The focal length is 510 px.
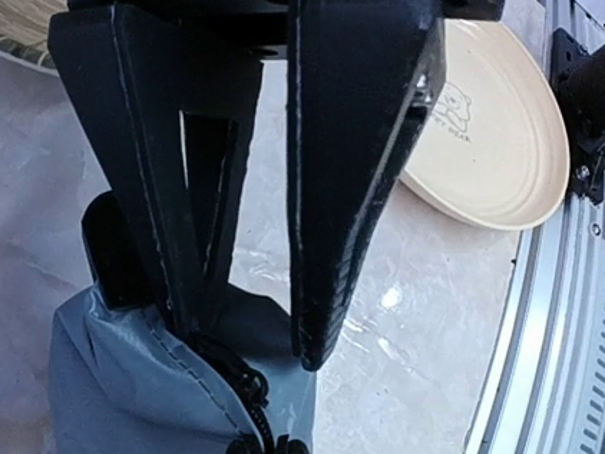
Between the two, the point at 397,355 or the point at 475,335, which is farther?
the point at 475,335

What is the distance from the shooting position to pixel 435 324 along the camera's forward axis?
273mm

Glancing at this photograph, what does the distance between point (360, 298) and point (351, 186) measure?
0.585ft

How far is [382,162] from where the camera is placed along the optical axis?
0.270ft

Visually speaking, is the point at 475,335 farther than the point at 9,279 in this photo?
Yes

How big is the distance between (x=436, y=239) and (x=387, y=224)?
35 millimetres

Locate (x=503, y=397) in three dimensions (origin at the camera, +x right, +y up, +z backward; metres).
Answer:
(0.121, -0.102, -0.276)

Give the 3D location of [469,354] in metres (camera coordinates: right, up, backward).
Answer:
(0.097, -0.073, -0.276)

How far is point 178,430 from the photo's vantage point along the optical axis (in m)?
0.110

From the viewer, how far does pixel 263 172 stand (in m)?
0.257

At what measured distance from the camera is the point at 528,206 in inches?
12.64

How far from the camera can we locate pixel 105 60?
3.38 inches

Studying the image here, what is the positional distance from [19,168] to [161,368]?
151mm

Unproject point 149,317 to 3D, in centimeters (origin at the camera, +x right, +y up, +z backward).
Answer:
(-3.5, -2.1, -11.2)

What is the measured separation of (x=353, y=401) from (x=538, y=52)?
0.377 meters

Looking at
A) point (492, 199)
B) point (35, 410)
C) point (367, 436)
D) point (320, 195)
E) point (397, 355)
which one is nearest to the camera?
point (320, 195)

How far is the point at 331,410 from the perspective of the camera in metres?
0.230

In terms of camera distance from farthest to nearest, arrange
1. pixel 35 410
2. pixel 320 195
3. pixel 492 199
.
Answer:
1. pixel 492 199
2. pixel 35 410
3. pixel 320 195

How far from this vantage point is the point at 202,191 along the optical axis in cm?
11.8

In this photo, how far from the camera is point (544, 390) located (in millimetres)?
291

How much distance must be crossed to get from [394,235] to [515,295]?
0.099 meters

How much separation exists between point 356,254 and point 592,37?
0.586m
